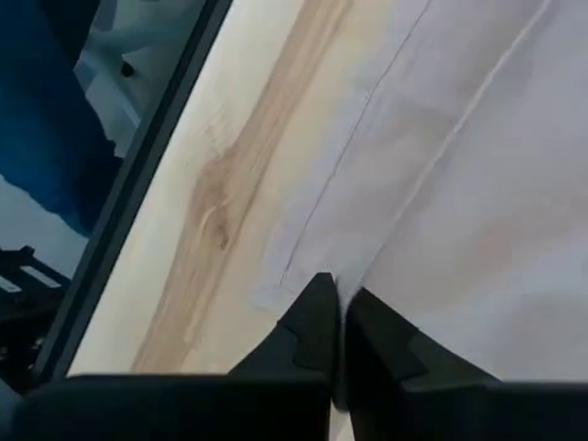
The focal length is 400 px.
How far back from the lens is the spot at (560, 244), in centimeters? 15.2 centimetres
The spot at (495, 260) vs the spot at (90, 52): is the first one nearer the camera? Yes
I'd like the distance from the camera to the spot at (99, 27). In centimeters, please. 106.1 centimetres
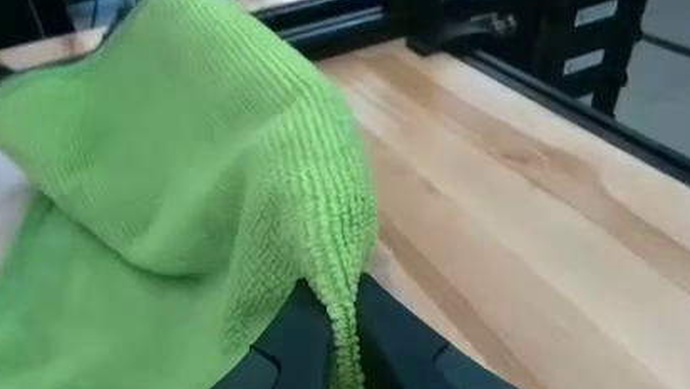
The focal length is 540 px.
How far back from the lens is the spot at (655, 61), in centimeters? 220.1 centimetres
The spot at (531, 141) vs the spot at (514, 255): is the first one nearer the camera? No
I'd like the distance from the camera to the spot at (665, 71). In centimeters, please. 213.3 centimetres
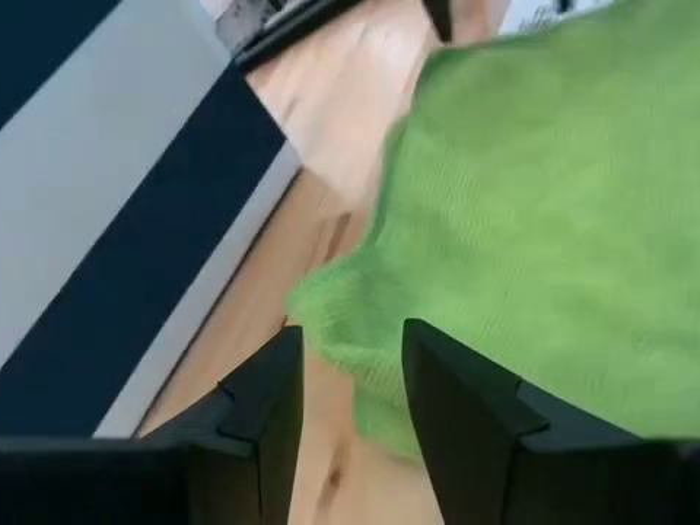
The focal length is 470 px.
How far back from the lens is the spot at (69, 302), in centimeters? 22.9 centimetres
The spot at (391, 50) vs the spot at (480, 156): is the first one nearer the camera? No
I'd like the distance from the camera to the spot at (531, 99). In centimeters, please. 21.2 centimetres
